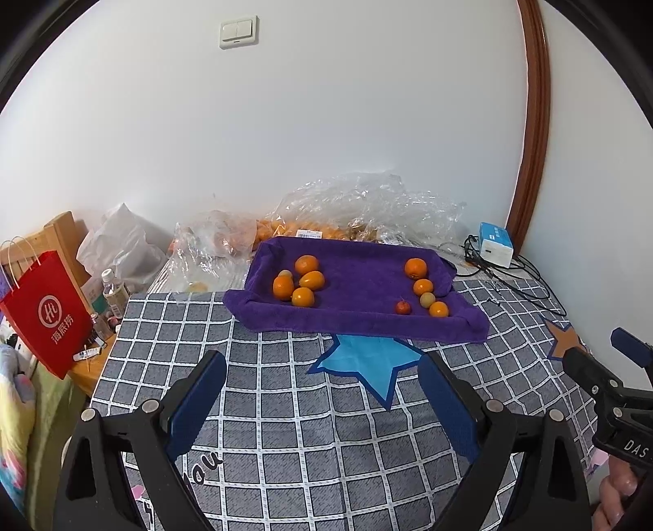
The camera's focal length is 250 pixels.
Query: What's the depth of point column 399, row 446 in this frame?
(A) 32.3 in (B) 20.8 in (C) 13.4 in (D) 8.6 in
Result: (D)
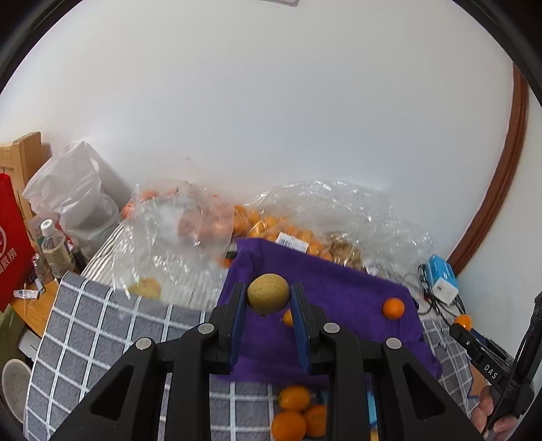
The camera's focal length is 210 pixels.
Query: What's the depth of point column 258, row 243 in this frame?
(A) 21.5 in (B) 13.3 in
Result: (B)
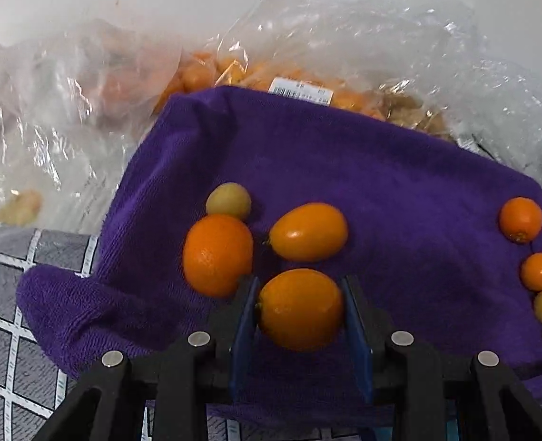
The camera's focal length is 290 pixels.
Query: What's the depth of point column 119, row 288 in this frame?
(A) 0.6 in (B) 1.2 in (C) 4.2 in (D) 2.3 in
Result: (C)
